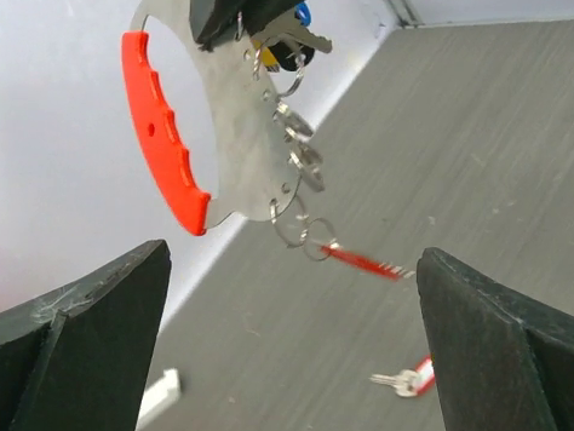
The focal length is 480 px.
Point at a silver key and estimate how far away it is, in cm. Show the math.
Pixel: (402, 381)
Opposite edges: (369, 378), (414, 384)
Span in the image = √((414 - 369)² + (384 - 378)²) = 45 px
True span ≈ 4.6 cm
Distance from the camera = focal length · true span / span in the image = 480 · 4.6 / 45 = 49.1 cm
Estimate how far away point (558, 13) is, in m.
0.629
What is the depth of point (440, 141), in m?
0.613
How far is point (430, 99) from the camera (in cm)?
67.5
